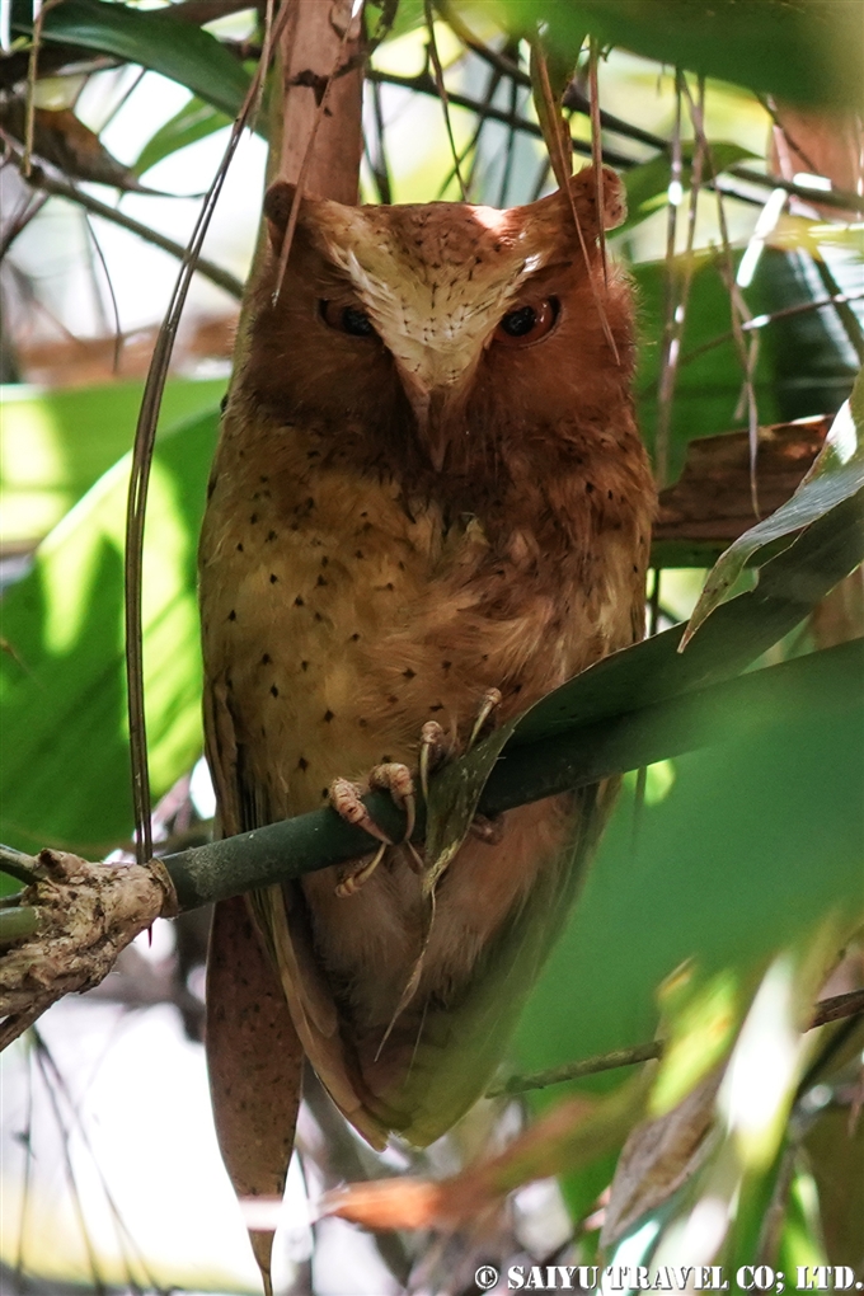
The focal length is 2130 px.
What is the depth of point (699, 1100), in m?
0.35
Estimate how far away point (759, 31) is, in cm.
30.4
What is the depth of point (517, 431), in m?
0.37
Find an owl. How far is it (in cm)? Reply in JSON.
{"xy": [417, 605], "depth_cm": 36.2}
